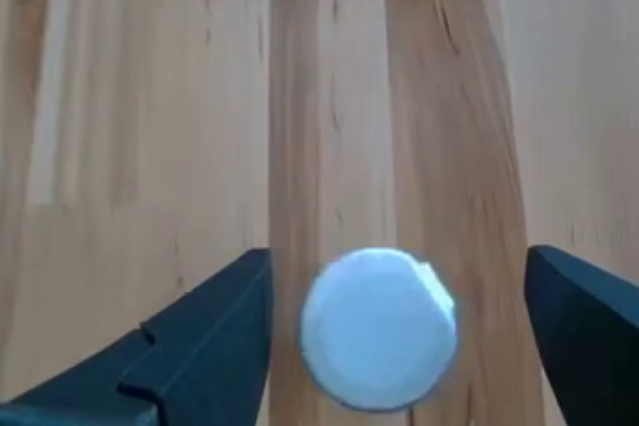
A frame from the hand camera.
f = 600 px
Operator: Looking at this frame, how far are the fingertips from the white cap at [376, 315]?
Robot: 1.1 cm
